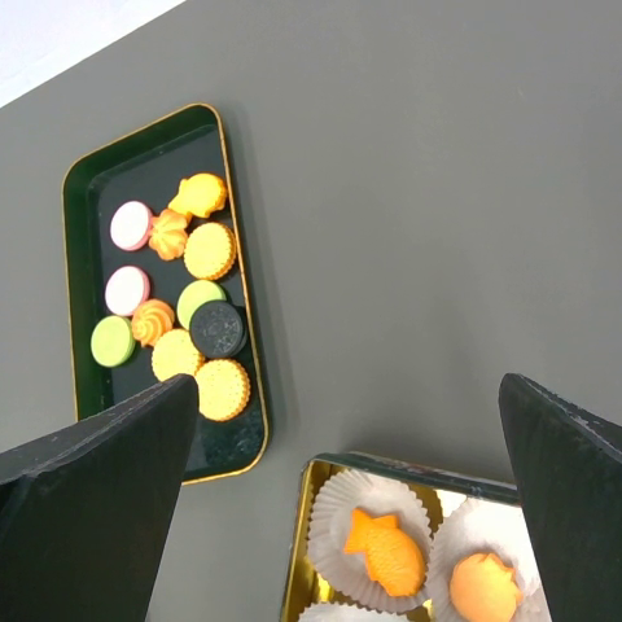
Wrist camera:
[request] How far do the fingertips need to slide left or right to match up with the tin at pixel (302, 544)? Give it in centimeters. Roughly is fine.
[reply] 3 left
